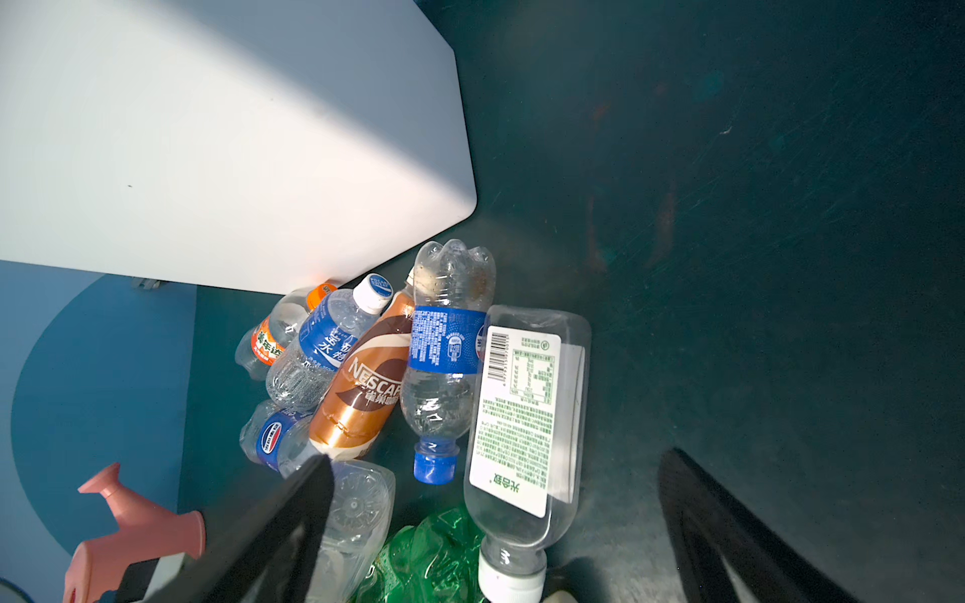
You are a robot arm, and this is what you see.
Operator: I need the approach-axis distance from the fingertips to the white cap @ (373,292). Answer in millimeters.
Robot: Roughly 206 millimeters.
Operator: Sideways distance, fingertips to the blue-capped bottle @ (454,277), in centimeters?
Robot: Around 1.9 centimeters to the left.
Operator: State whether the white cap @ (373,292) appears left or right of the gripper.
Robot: Left for the white cap @ (373,292).
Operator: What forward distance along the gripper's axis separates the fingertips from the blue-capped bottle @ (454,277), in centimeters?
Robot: Approximately 15.3 centimeters.
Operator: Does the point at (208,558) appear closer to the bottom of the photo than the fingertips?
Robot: Yes.
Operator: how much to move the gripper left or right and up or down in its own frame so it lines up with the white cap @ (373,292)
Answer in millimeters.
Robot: The gripper should go 96 millimeters to the left and 57 millimeters down.
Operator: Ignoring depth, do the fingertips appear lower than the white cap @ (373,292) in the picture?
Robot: Yes.
